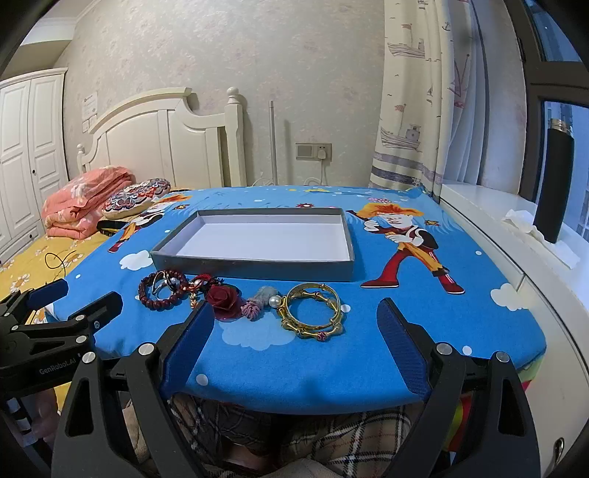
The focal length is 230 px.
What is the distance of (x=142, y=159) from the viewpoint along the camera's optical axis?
43.67 inches

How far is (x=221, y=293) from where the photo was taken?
0.23m

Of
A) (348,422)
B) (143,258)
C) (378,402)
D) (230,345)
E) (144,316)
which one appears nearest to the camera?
(378,402)

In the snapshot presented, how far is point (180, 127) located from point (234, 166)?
0.41 m

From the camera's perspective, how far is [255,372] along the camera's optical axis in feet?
0.57

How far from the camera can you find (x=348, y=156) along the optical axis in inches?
40.63

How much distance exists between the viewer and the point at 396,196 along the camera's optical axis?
0.59 meters

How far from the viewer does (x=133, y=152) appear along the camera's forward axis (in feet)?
3.57

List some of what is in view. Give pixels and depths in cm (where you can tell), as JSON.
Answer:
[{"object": "pearl ornament", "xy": [273, 302], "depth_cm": 24.1}, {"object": "white sill", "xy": [490, 217], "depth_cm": 30.1}, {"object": "black bottle", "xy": [556, 180]}, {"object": "dark red bead bracelet", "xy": [158, 303]}, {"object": "blue cartoon cloth", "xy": [423, 316], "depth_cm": 21.7}, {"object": "shallow grey box", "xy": [254, 267], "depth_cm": 27.9}]

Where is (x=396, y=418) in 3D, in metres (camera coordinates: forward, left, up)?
(0.222, -0.139, -0.244)

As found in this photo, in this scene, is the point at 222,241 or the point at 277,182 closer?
the point at 222,241

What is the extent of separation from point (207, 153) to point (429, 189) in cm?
103.1

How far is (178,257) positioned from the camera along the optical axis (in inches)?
11.23

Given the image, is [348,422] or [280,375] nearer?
[280,375]

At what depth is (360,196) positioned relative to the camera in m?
0.57

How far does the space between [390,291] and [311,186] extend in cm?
45.2

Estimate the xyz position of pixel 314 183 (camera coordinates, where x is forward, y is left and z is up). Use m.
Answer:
(1.117, -0.091, 0.302)

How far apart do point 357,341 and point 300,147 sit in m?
1.01
